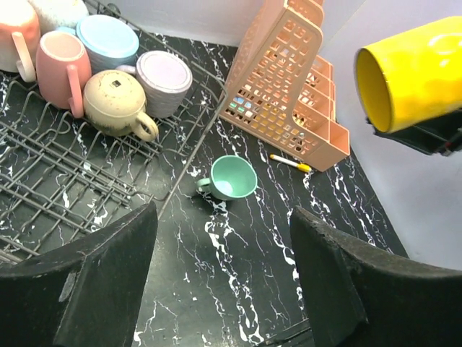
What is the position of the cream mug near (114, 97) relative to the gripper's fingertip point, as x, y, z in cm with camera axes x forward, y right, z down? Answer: (28.3, -16.9, -13.8)
